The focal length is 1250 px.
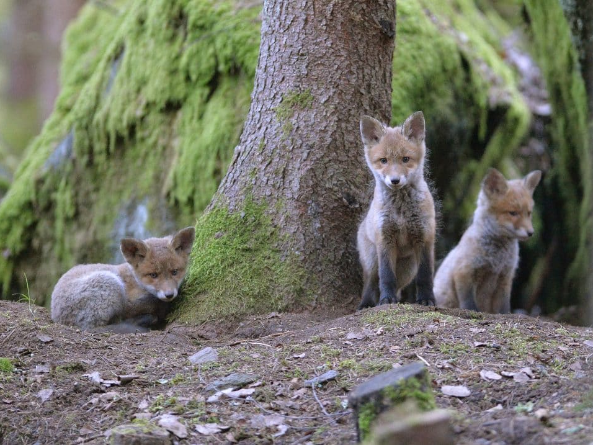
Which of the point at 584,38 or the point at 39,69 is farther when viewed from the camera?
the point at 39,69

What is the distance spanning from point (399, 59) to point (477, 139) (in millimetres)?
2730

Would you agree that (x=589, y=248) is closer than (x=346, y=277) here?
No

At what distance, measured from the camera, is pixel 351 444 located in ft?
21.4

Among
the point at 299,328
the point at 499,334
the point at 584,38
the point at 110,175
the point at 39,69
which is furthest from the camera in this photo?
the point at 39,69

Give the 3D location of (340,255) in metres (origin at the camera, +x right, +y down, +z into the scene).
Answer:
(0.44, 0.33, 12.36)

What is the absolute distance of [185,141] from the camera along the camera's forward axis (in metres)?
16.3

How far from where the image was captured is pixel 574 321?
1880cm

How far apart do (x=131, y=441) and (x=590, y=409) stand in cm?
238

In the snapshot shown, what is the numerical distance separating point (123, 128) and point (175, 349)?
7.12 meters

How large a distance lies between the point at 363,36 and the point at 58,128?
300 inches

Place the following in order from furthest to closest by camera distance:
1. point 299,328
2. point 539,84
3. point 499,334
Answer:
point 539,84 → point 299,328 → point 499,334

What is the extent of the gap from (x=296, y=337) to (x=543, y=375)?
285 cm

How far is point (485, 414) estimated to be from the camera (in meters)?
6.84

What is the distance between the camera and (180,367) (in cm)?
936

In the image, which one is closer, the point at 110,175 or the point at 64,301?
the point at 64,301

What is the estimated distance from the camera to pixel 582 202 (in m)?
18.8

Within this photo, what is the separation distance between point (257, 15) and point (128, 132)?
260cm

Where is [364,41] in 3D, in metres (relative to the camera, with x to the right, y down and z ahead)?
(0.67, -1.79, 12.39)

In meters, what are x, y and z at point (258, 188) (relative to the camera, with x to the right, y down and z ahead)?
(-0.38, -0.33, 12.41)

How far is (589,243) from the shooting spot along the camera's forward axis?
59.0 ft

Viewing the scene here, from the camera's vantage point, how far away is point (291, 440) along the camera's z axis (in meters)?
7.05

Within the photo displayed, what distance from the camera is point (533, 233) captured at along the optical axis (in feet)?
46.9
